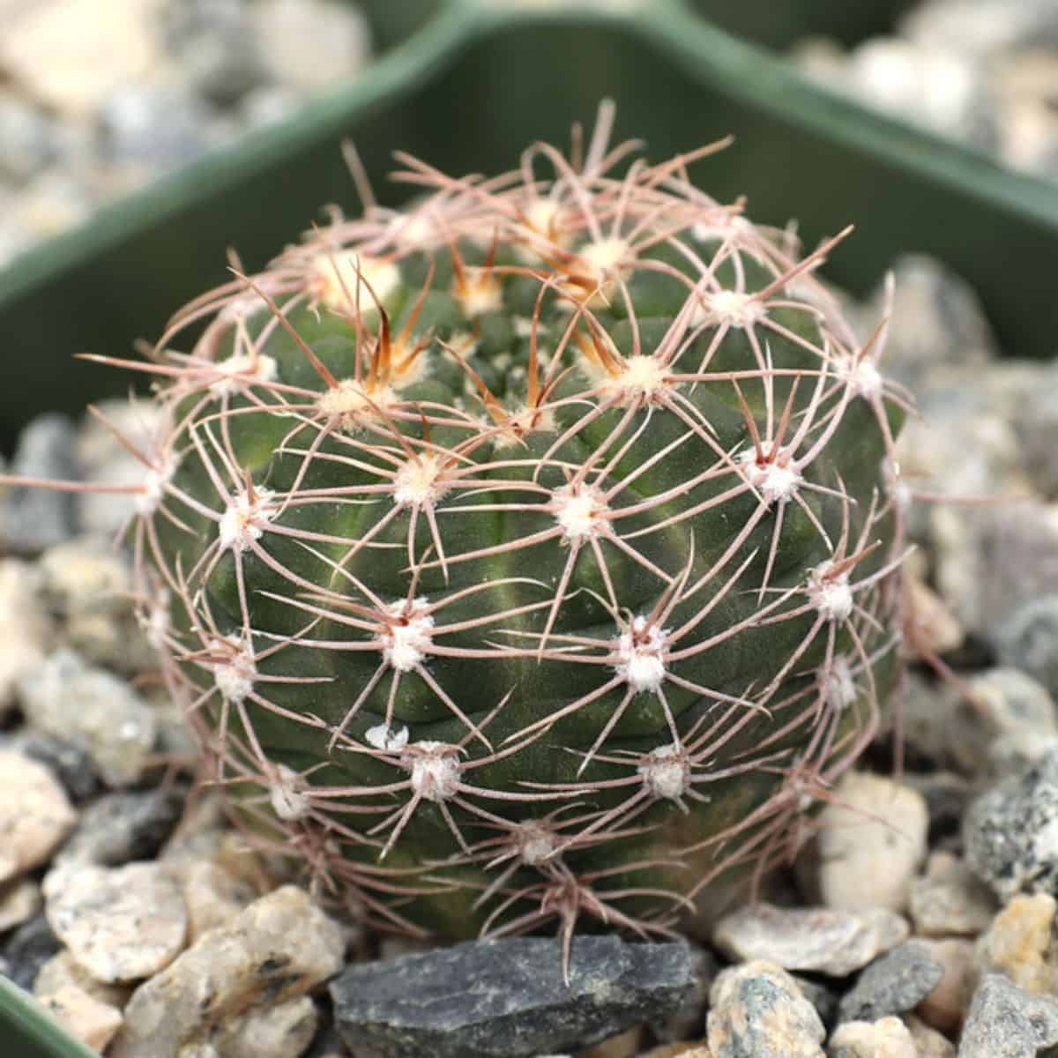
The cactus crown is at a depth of 10 centimetres.
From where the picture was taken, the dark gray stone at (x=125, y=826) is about 12 centimetres away.
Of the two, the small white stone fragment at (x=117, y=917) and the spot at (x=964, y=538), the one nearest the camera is the small white stone fragment at (x=117, y=917).
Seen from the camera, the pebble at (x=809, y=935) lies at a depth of 11 centimetres.
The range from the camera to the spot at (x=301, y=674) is 10 centimetres.
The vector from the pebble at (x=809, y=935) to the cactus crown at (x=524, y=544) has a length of 3 centimetres.
